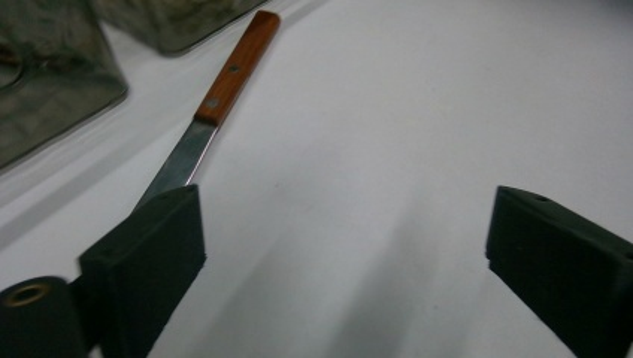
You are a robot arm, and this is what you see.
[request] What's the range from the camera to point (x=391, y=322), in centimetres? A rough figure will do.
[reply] 12 centimetres
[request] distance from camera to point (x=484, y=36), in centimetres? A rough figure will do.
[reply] 24 centimetres
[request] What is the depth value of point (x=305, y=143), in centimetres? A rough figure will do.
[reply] 16 centimetres
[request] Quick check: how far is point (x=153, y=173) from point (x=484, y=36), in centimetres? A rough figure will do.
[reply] 24 centimetres
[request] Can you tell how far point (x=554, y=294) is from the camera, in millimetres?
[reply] 71 millimetres
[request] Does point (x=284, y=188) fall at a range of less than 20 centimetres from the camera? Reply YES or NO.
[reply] YES
